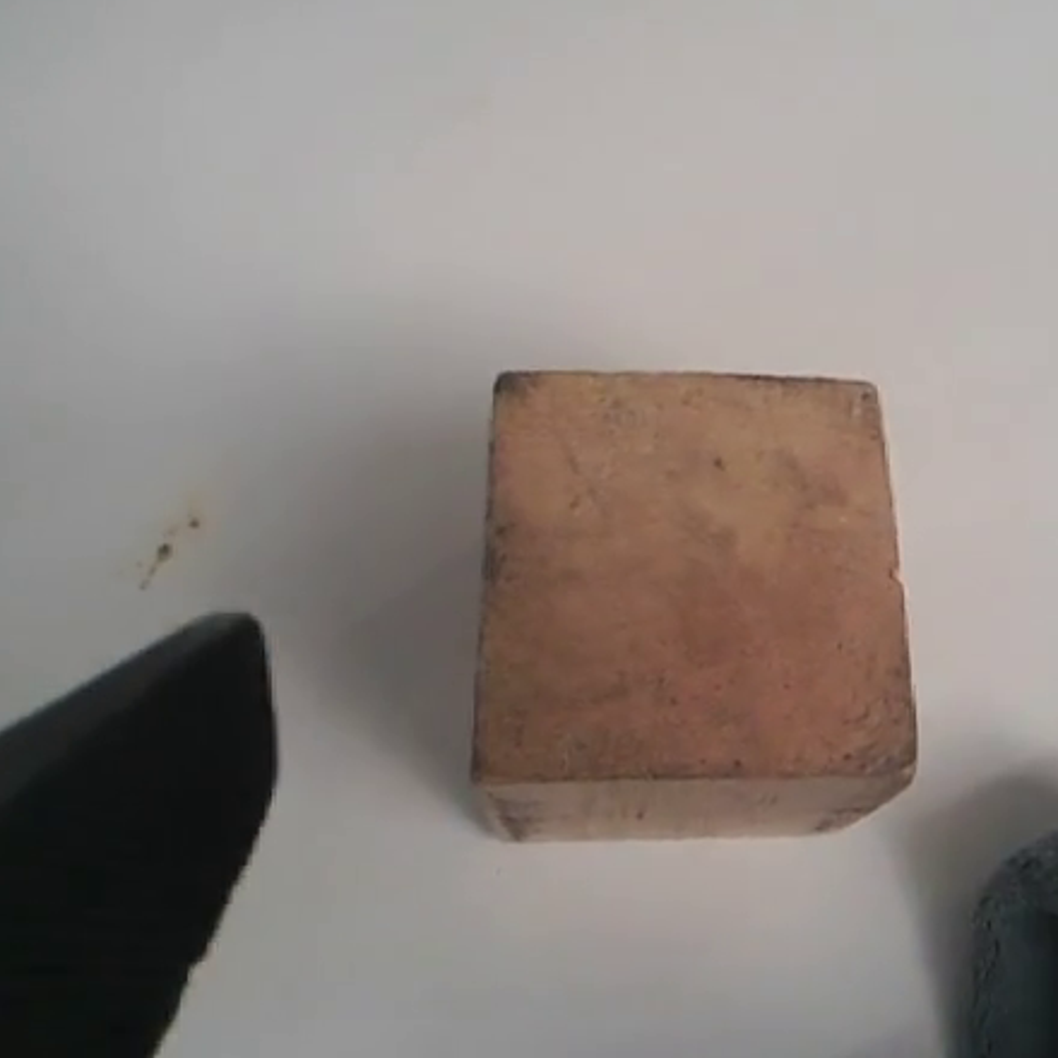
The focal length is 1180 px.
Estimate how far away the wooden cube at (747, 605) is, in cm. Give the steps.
Actual size ≈ 7.9 cm
Edges: (482, 605), (907, 605)
Size in pixels = 907 − 482 = 425 px
Depth = focal length × actual size / size in pixels = 1180 × 7.9 / 425 = 21.9 cm
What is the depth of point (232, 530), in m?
0.297
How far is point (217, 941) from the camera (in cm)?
25.9
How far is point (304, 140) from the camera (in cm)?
34.6
